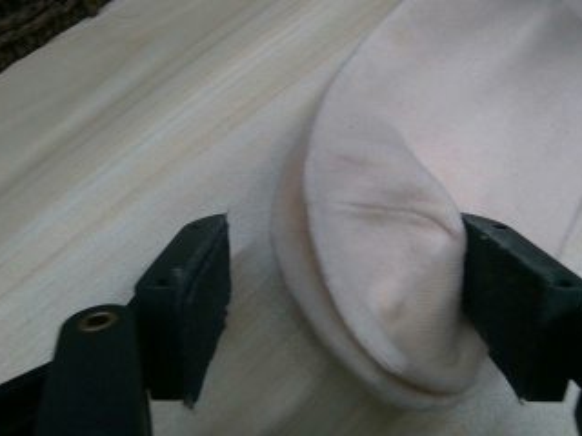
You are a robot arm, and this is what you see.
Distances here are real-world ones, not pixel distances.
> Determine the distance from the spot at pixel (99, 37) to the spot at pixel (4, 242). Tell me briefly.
Roughly 7.8 cm.
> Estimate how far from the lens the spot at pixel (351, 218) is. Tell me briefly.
Roughly 8.3 cm.
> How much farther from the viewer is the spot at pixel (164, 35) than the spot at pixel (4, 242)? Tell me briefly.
2.8 cm behind.
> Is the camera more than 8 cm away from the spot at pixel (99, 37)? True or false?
True
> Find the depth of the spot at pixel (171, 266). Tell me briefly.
Depth: 7.1 cm.
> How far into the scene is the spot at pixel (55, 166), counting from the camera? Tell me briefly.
About 12.5 cm.
